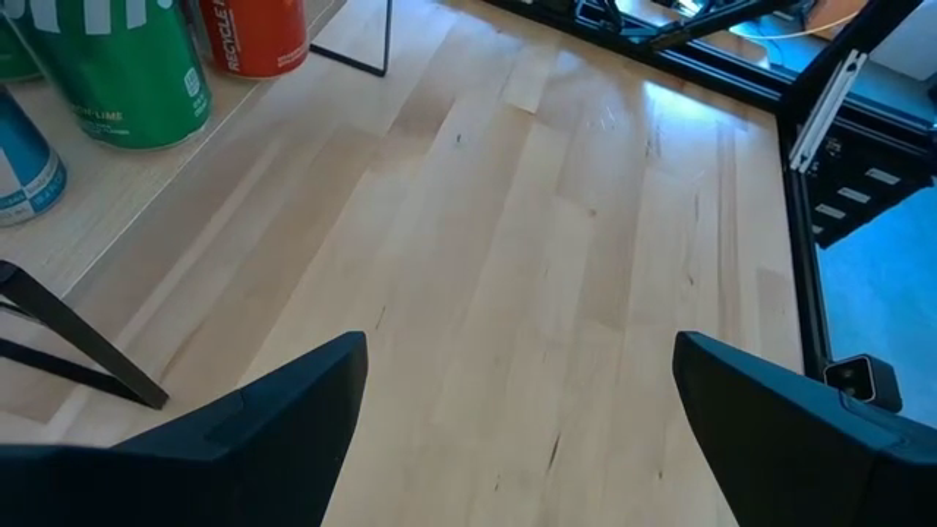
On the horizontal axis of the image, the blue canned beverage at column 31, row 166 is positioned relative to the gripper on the left.
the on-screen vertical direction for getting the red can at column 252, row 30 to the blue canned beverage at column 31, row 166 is down
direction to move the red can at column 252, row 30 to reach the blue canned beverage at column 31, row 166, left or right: left
